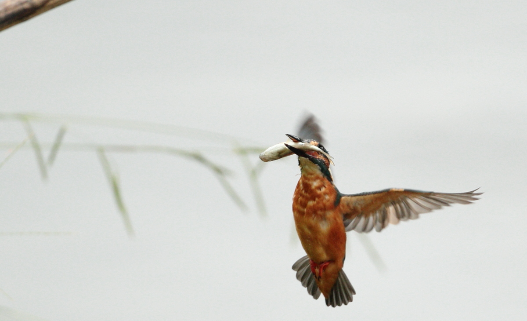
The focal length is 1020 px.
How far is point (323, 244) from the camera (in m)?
0.745
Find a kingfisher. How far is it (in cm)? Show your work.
Pixel: (342, 214)
Edges: (293, 208), (478, 198)
Apparent span = √((478 − 293)² + (208 − 198)²) = 185 px
Physical span ≈ 14.0 cm
Distance from the camera = focal length × physical span / apparent span = 1020 × 14.0 / 185 = 77.2 cm
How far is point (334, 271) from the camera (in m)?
0.782
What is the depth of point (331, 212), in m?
0.764
